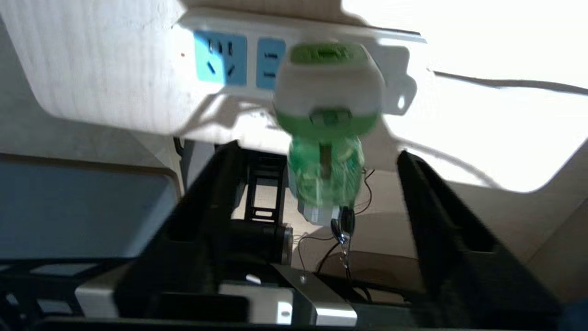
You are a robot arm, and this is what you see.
- Say which is nearer to the lens: the spot at pixel x=182, y=115 or the spot at pixel x=177, y=28. Reply in plain English.
- I'd say the spot at pixel x=177, y=28.
- Say which is nearer to the lens: the spot at pixel x=409, y=139 or the spot at pixel x=489, y=24. Reply in plain English.
- I'd say the spot at pixel x=489, y=24.
- What is the Euclidean distance between the spot at pixel x=489, y=24 and the spot at pixel x=521, y=102 in mm? Reply in plain English.
- approx 64 millimetres
- need distance the spot at pixel x=248, y=24 to the spot at pixel x=409, y=139
Give it in mm. Reply in plain English.
- Looks like 151 millimetres.
